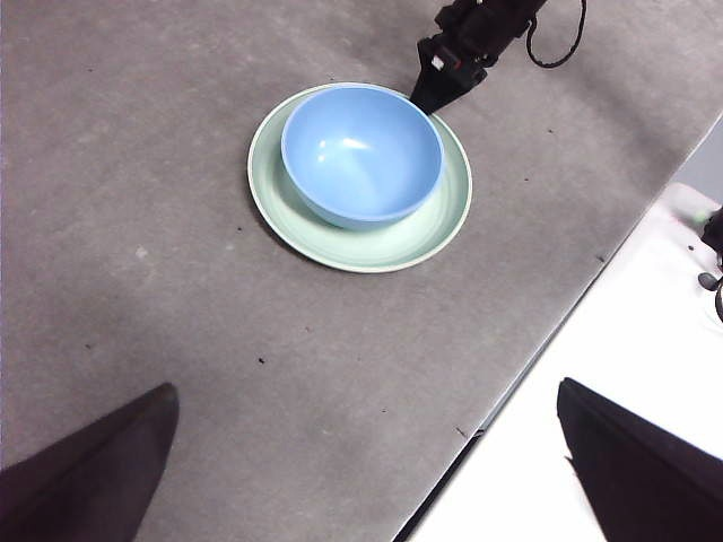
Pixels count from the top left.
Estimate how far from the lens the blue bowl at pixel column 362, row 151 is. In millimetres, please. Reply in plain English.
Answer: Its depth is about 500 mm.
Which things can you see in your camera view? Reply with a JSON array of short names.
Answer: ["blue bowl", "pale green plate", "black gripper with a cable", "grey surface", "white surface"]
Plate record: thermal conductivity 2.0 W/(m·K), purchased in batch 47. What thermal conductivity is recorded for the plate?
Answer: The plate's recorded thermal conductivity is 2.0 W/(m·K).
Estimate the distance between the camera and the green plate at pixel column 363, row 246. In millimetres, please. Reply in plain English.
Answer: That's 442 mm.
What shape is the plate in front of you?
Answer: The plate is round.
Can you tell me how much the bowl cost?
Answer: I can't tell the bowl's price from what I see.
